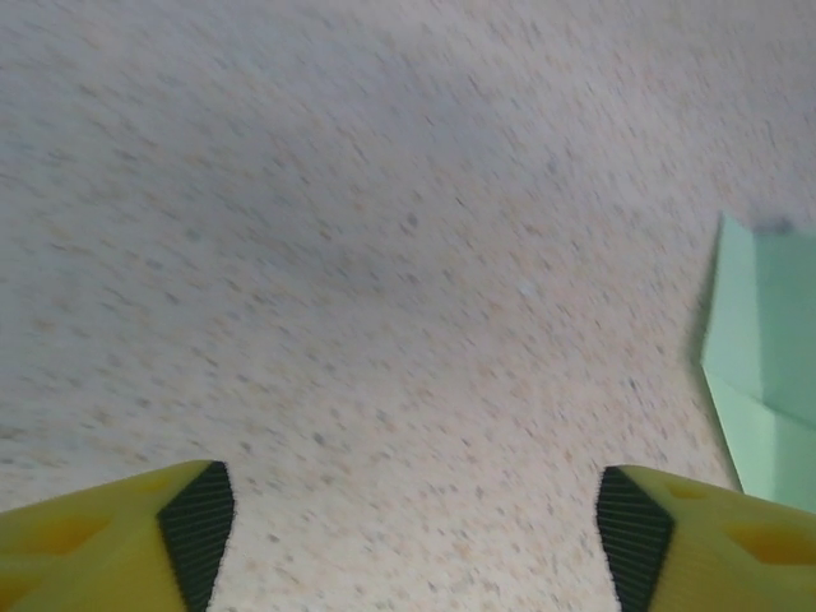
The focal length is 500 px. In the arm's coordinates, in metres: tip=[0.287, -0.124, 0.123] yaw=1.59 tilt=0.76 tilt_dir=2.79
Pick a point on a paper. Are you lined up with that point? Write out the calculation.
Paper: pixel (760, 337)
Going straight down, the gripper lands at: (324, 451)
Error right in the image ~ 0.243 m
Error up in the image ~ 0.058 m
Image right, in the arm's axes = (cos(yaw), sin(yaw)) = (cos(1.59), sin(1.59)) = (-0.019, 1.000)
Image up, in the arm's axes = (-sin(yaw), cos(yaw)) = (-1.000, -0.019)
Move = error right * image right + error up * image up = 0.243 * (-0.019, 1.000) + 0.058 * (-1.000, -0.019) = (-0.063, 0.242) m
Target = tip + move = (0.287, -0.124) + (-0.063, 0.242) = (0.224, 0.118) m
Distance to move = sqrt((-0.063)**2 + 0.242**2) = 0.250 m
Lined up (within 0.02 m)? 0.250 >= 0.02, so no
